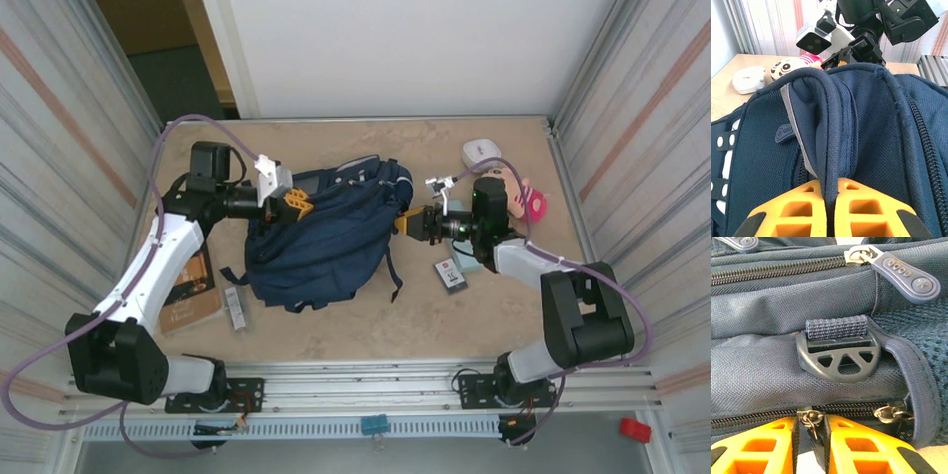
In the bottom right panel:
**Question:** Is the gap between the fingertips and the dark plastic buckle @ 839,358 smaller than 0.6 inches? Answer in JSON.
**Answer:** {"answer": false}

